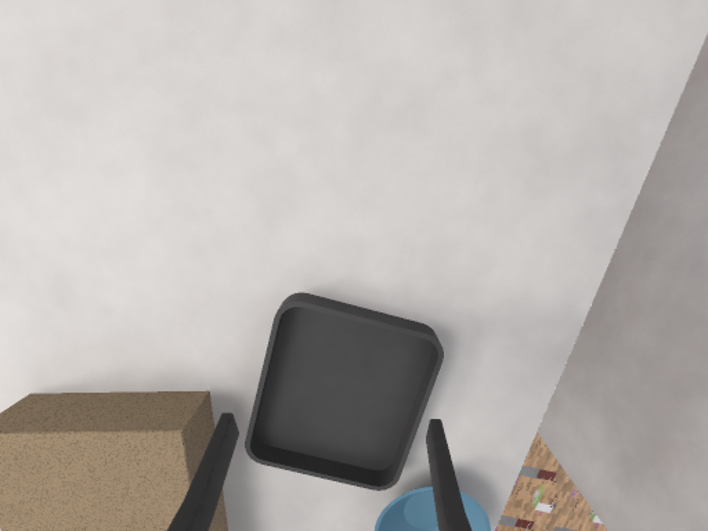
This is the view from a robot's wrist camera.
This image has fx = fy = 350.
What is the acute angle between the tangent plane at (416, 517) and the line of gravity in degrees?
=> 89 deg
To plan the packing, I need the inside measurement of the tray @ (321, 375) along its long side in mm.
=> 127 millimeters
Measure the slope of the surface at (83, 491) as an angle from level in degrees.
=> 0 deg
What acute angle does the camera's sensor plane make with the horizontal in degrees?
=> 14 deg
